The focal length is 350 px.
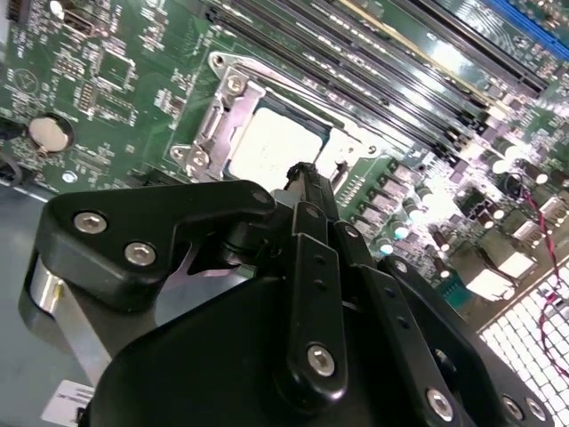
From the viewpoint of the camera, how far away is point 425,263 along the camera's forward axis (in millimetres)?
241

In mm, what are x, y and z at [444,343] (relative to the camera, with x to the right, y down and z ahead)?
(46, 38, 99)

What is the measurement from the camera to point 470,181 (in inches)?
8.24

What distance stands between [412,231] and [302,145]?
96 millimetres

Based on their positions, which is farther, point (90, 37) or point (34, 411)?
point (90, 37)

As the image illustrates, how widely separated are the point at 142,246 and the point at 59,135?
159 millimetres

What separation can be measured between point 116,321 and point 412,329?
0.07 metres

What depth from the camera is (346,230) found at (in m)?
0.13

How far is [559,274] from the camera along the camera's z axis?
0.629ft

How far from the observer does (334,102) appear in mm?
185

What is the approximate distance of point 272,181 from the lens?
0.20 m

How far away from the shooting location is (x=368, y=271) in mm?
102

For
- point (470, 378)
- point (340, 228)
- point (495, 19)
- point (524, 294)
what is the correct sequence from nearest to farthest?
point (470, 378), point (340, 228), point (495, 19), point (524, 294)

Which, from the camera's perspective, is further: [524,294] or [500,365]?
[524,294]

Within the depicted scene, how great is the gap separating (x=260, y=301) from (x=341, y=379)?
0.086ft

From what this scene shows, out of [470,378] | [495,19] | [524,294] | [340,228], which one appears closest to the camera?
[470,378]

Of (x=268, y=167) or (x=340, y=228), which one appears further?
(x=268, y=167)

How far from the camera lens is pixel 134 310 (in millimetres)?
73

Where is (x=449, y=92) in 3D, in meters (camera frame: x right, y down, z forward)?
(0.086, -0.061, 0.181)

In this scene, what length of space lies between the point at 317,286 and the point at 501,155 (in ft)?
0.54

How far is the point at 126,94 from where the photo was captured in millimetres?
187

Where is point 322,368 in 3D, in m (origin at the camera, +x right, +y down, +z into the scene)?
(0.007, 0.029, 0.063)
